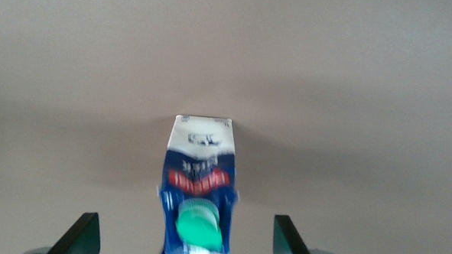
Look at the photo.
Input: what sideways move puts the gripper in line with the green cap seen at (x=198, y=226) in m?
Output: Approximately 0.004 meters to the right.
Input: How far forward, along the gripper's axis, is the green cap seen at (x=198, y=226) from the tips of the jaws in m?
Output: Estimated 0.046 meters.
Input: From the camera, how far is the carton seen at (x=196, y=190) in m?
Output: Its depth is about 0.231 meters.
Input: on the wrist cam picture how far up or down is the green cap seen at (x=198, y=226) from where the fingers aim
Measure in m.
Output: That's 0.027 meters down, gripper frame.
